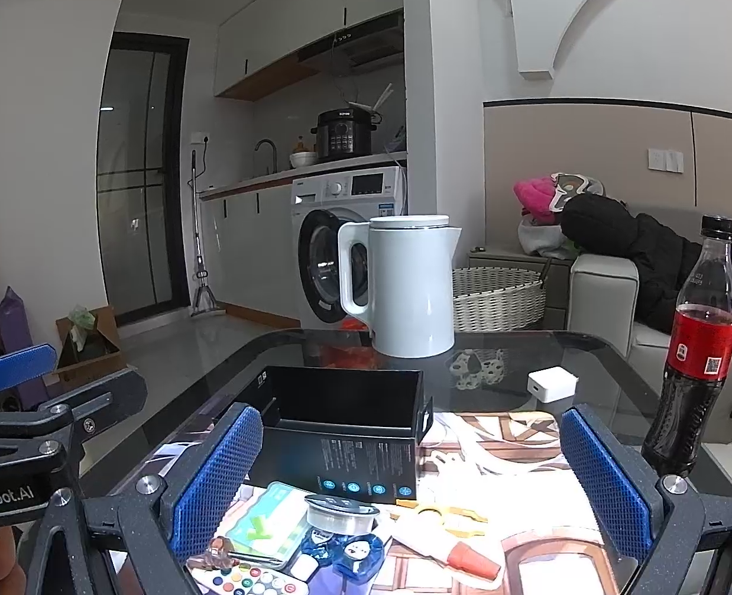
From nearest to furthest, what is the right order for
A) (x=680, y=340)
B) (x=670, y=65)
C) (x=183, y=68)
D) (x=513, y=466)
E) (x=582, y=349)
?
1. (x=680, y=340)
2. (x=513, y=466)
3. (x=582, y=349)
4. (x=670, y=65)
5. (x=183, y=68)

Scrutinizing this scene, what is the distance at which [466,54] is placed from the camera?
53.31 inches

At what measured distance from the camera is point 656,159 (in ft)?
3.647

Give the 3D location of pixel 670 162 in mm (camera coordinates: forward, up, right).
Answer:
(1068, 604, 1284)

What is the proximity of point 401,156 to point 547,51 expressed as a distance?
3.064ft

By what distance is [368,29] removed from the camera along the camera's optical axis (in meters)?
1.478

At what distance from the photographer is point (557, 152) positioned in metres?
1.400

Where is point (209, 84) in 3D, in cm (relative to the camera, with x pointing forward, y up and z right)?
(228.7, 163.9, -127.5)

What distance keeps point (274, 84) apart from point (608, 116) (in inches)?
86.02

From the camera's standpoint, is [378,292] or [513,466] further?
[378,292]

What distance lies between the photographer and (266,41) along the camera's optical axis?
6.244ft

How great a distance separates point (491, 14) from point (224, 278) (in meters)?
2.347

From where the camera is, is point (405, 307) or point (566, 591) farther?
point (405, 307)

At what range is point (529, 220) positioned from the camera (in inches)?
51.06

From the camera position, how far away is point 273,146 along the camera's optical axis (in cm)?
245.8

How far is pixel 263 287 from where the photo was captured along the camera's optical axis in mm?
2159

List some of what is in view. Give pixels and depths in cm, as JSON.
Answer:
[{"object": "cola bottle", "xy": [696, 352], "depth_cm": 18.8}, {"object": "red-tipped tube", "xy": [448, 545], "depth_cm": 21.7}, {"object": "white cube charger", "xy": [551, 385], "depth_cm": 39.8}]

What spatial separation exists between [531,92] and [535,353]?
58.30 inches
